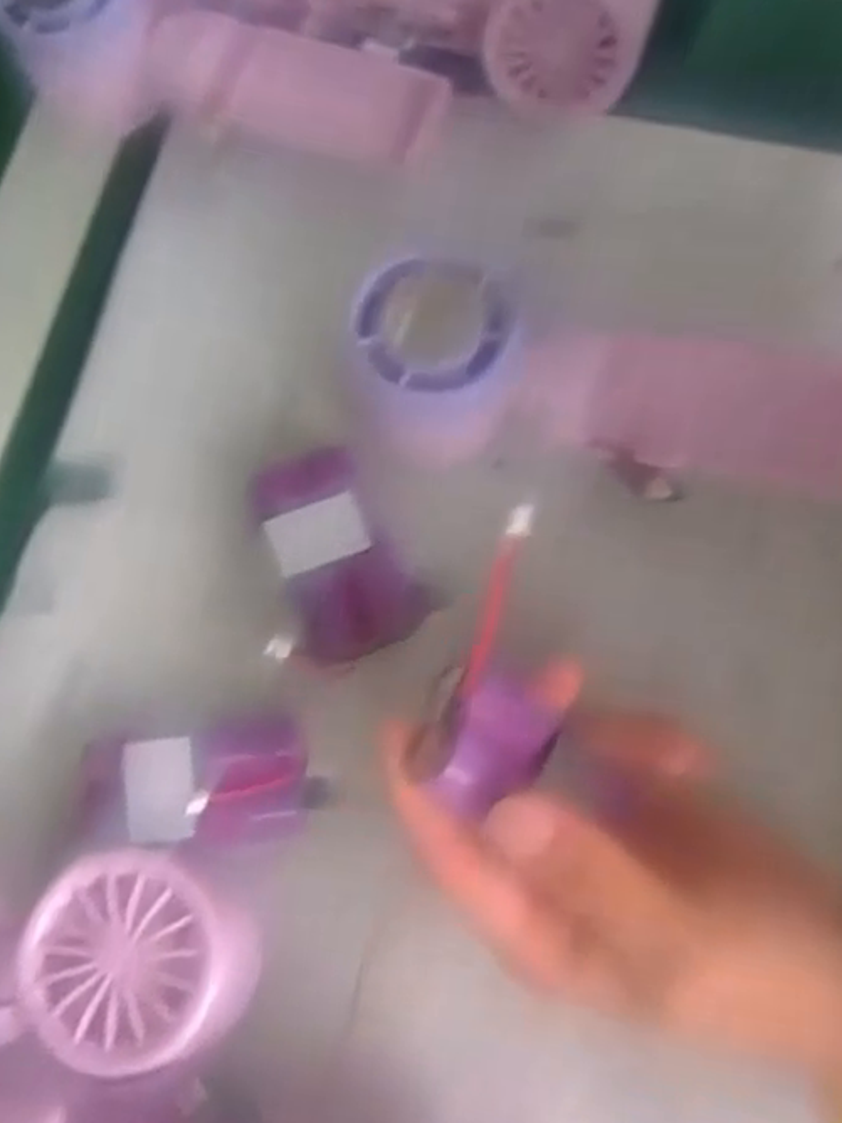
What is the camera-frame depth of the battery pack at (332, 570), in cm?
35.3
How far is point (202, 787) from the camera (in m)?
0.324
